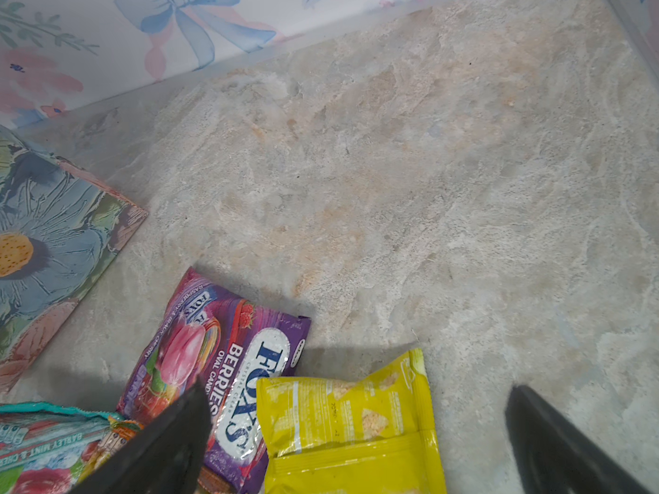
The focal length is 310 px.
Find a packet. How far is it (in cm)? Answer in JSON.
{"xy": [351, 436], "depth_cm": 22.8}
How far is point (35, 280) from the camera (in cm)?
30.2
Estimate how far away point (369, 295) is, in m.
0.296
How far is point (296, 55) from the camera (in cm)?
40.1
